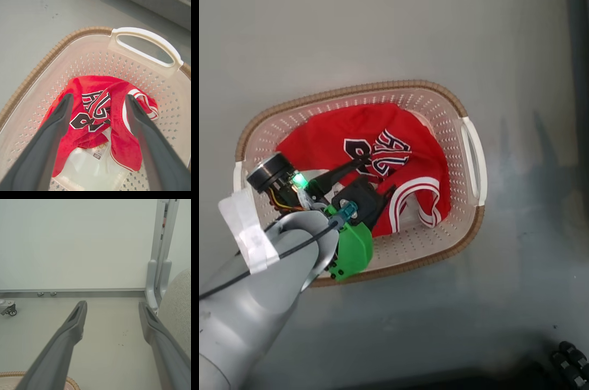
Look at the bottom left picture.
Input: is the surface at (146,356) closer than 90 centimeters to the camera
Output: Yes
